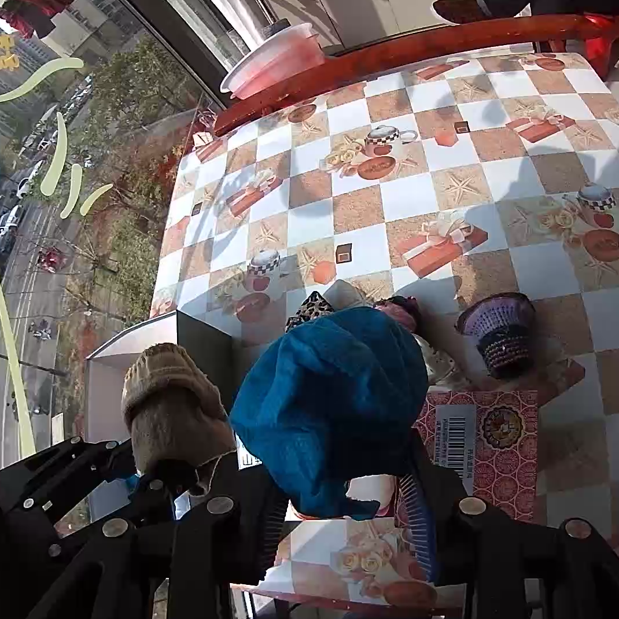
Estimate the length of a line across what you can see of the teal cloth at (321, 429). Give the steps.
Real span: about 6.3 cm
Opposite edges: (277, 485), (403, 327)
Apparent span = sqrt((403 - 277)^2 + (485 - 327)^2) = 202 px
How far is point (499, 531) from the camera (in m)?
0.07
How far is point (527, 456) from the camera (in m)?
0.16
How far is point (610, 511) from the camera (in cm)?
24.0
